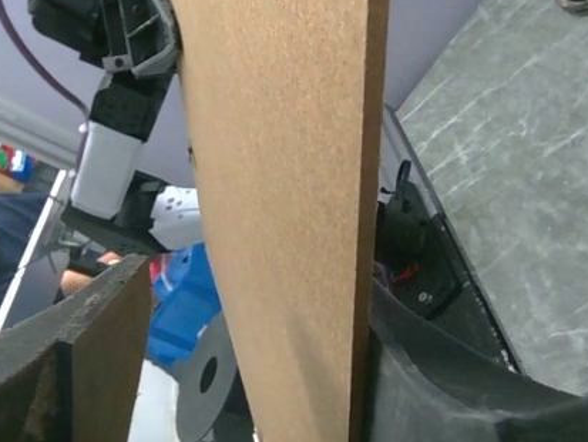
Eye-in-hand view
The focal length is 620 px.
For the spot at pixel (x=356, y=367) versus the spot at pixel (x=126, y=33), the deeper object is the spot at pixel (x=126, y=33).
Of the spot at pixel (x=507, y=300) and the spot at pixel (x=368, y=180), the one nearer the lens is the spot at pixel (x=368, y=180).
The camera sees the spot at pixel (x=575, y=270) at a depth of 50.8 cm.
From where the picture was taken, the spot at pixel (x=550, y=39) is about 65.4 cm away.
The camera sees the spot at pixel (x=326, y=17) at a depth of 8.2 cm.
